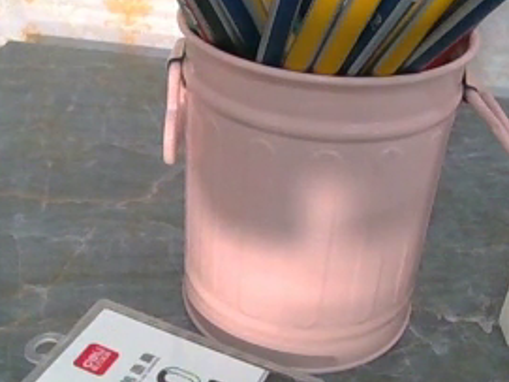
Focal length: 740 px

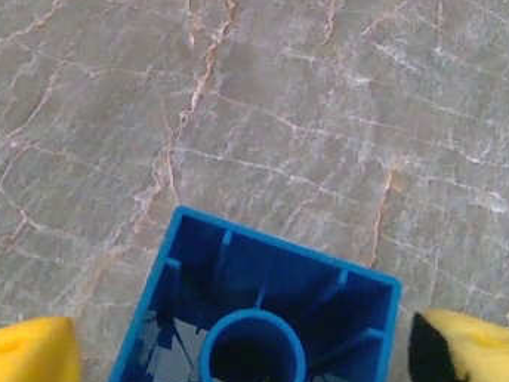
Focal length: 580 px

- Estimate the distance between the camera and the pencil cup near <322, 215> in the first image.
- It's roughly 227 mm from the lens.
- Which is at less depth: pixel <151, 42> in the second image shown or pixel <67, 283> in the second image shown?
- Pixel <67, 283> in the second image shown, it seems.
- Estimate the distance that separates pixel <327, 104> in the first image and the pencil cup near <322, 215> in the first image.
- Estimated: 39 mm.
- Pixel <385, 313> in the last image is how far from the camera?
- 78 mm or so.
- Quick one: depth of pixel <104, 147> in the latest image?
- Approximately 126 mm.
